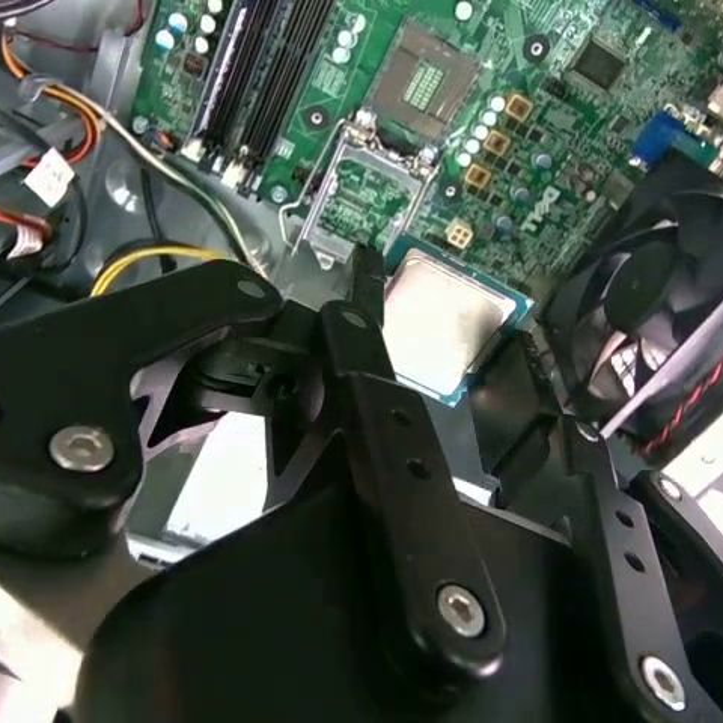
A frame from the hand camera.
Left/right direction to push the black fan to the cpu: left.
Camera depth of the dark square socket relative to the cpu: farther.
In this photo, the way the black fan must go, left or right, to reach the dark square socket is left.
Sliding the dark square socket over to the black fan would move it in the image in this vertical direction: down.
